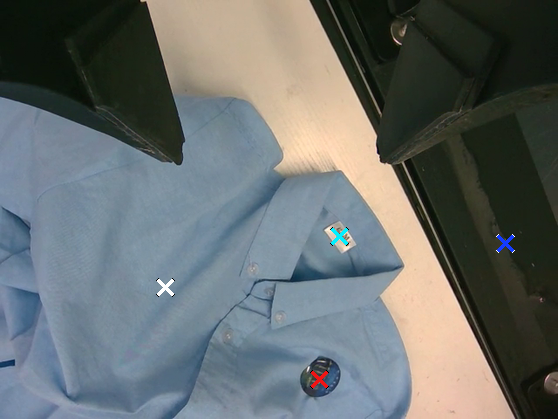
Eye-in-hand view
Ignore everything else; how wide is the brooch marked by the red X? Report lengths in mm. Just about 43mm.
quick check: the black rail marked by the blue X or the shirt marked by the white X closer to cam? The shirt is the nearer one.
